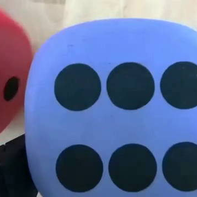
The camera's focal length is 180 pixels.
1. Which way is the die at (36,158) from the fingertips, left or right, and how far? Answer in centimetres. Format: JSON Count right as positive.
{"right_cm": -3.5}
